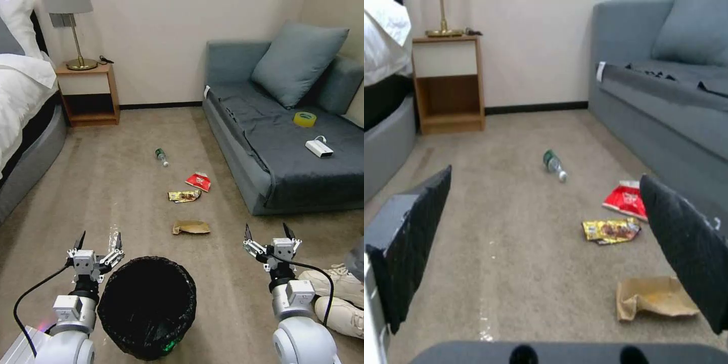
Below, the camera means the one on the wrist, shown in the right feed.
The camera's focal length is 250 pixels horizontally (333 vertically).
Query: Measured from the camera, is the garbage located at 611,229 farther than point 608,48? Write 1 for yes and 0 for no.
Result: 0
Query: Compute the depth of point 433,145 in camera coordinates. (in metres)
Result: 1.395 m.
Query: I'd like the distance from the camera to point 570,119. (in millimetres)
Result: 1800 mm.
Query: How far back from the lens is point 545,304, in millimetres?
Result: 607 mm.
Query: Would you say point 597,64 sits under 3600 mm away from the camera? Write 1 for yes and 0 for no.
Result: 1
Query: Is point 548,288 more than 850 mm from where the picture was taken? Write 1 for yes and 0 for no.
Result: 0
